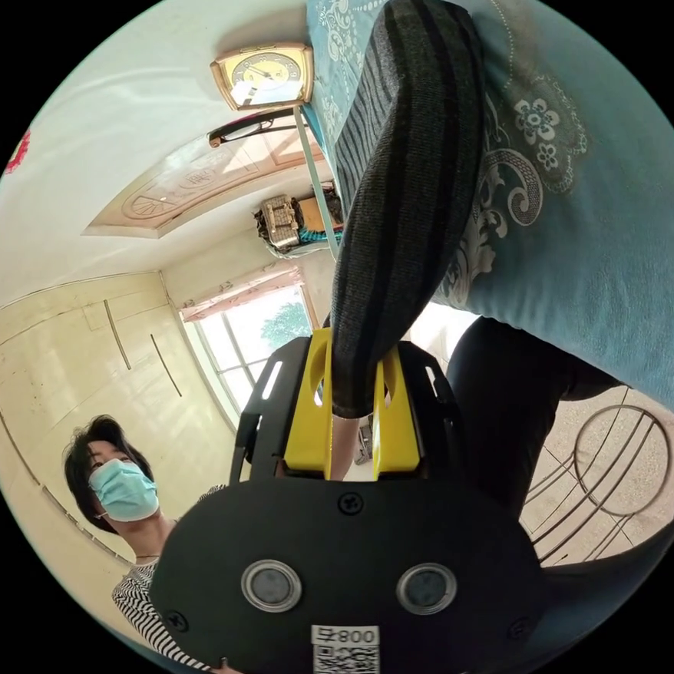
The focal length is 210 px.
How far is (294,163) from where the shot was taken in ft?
5.367

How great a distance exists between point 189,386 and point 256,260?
2461 millimetres

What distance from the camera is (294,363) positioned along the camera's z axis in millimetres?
94

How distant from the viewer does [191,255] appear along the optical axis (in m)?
2.995

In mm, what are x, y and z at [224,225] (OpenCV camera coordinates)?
(-1519, -1473, 2440)

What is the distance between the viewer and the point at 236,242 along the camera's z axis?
9.877ft

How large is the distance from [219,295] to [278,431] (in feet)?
12.315

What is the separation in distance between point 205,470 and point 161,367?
1.868m

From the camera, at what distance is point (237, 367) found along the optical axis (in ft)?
13.135

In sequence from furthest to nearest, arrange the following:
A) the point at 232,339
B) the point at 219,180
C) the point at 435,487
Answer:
the point at 232,339 → the point at 219,180 → the point at 435,487

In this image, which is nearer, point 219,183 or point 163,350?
point 219,183

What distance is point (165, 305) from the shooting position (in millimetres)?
3072

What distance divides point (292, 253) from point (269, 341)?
1797 mm

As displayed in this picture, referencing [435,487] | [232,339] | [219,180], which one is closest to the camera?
[435,487]

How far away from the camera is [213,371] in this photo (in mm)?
3847

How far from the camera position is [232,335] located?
3.763m

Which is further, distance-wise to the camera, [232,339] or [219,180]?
[232,339]

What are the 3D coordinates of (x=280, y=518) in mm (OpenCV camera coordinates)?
(-15, 44, 41)

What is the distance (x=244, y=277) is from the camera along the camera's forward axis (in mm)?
3192

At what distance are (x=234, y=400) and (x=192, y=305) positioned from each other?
210.6 centimetres

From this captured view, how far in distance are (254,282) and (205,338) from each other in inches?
63.29

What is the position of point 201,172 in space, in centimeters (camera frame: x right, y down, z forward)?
(-108.3, -127.1, 119.6)

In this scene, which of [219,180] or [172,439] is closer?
[219,180]
